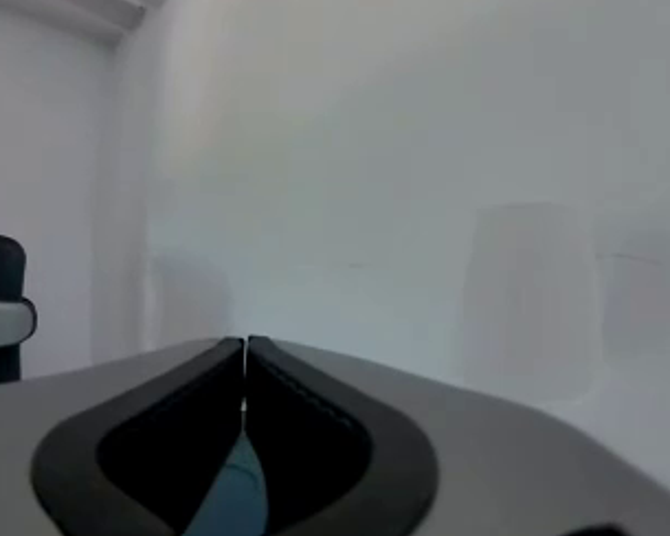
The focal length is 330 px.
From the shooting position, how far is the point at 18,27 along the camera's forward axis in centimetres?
73.5

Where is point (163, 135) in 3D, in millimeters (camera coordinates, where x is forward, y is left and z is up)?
(921, 555, 422)

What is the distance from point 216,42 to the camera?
0.768 metres

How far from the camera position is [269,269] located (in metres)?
0.749

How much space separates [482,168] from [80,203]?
1487 millimetres

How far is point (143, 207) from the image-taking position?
39.38 inches

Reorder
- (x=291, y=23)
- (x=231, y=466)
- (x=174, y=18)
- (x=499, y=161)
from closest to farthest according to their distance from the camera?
(x=231, y=466)
(x=499, y=161)
(x=291, y=23)
(x=174, y=18)

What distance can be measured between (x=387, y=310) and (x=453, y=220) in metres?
0.196

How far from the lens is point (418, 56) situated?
0.531m

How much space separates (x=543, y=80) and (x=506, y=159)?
0.140 meters

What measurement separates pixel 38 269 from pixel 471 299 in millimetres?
1492

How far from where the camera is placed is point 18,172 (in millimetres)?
903

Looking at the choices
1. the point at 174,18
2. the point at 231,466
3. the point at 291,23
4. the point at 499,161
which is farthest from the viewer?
the point at 174,18

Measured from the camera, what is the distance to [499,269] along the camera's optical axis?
0.527 metres

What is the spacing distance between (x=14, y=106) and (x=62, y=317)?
3.087ft

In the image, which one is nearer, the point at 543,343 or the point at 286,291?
the point at 543,343

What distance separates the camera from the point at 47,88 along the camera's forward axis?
919mm

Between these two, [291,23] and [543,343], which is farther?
[291,23]

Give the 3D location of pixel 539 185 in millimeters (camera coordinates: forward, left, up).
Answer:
(481, -317, 109)

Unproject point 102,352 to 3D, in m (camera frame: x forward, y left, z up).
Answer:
(1.230, 0.966, -0.419)

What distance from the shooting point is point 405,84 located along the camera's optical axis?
21.76 inches

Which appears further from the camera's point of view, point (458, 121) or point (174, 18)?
point (174, 18)

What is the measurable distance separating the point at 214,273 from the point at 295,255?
269mm
